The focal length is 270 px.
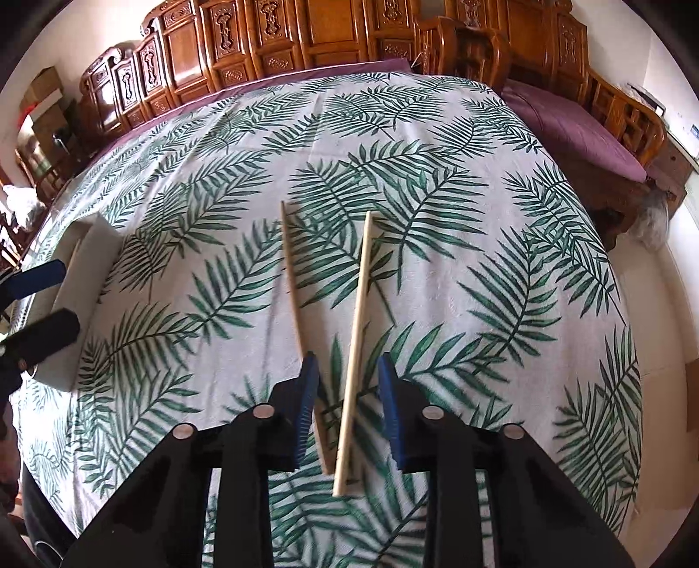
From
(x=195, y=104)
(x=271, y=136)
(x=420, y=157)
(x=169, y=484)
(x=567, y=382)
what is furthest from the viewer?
(x=195, y=104)

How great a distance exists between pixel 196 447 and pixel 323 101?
1.425ft

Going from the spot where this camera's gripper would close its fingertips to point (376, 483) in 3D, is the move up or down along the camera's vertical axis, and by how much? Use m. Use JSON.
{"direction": "down", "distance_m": 0.064}

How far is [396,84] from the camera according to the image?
0.35 m

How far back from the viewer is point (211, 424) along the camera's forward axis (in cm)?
14.0

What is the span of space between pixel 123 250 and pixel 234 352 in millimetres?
221

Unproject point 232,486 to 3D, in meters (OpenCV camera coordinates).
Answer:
(-0.028, 0.046, 0.048)

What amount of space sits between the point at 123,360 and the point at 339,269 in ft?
0.66

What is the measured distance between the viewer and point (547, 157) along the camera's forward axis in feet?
0.77

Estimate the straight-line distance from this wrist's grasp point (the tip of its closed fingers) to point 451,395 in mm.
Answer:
61

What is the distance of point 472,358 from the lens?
0.14 metres

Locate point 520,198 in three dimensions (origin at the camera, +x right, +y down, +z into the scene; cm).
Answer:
(15.9, -8.9, 20.1)

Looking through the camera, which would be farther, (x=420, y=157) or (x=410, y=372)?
(x=420, y=157)

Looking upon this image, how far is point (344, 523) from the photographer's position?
10.7 centimetres

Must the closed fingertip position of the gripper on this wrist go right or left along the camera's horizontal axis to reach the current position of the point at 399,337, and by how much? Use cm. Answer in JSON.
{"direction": "right", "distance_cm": 3.0}

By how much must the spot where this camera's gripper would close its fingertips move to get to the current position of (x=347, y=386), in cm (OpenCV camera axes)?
(-0.2, 1.4, 1.3)

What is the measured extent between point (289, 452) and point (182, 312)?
0.17m

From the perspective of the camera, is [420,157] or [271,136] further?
[271,136]

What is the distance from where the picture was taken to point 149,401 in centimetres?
14.9

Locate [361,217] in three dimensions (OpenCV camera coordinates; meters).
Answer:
(0.011, -0.060, 0.204)

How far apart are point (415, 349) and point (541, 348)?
8.7 centimetres

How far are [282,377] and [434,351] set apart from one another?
0.09 metres

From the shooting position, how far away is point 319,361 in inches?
6.09

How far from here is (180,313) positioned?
0.18 meters

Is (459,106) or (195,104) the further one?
(195,104)

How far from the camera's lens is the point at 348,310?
0.551 feet

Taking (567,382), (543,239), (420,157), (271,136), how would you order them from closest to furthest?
(567,382) → (543,239) → (420,157) → (271,136)
